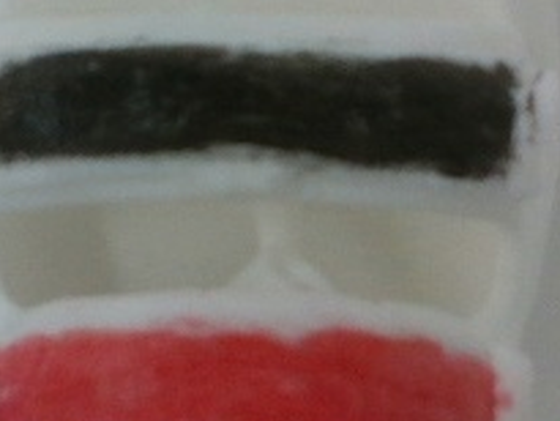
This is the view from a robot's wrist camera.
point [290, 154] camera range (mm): 101
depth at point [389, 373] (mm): 101
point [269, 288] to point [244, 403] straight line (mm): 9
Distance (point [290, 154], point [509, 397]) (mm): 101
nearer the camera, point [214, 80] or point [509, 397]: point [214, 80]
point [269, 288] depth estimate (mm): 100
